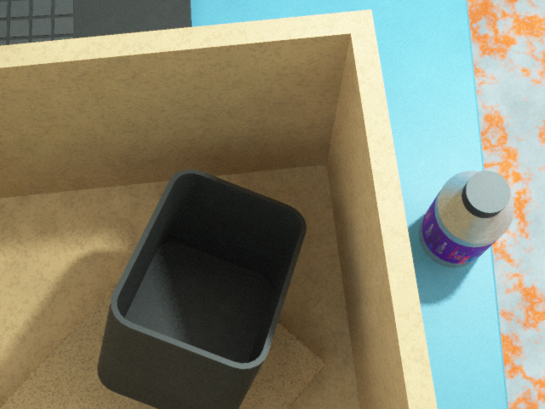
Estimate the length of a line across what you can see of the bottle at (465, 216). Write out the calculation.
Physical size ≈ 5.1 cm
Opposite edges: (440, 191), (492, 243)
Apparent size = √((492 − 440)² + (243 − 191)²) = 74 px
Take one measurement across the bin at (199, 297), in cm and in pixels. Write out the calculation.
Physical size ≈ 9.7 cm
Opposite edges: (125, 269), (275, 327)
Apparent size = √((275 − 125)² + (327 − 269)²) = 161 px
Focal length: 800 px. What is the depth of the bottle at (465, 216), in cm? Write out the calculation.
Distance = focal length × physical size / apparent size = 800 × 5.1 / 74 = 55.1 cm
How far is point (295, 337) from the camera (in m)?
0.59
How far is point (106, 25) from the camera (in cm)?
68.7
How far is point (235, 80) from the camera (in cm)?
49.3
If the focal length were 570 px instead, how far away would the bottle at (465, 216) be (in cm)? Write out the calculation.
Distance = focal length × physical size / apparent size = 570 × 5.1 / 74 = 39.3 cm
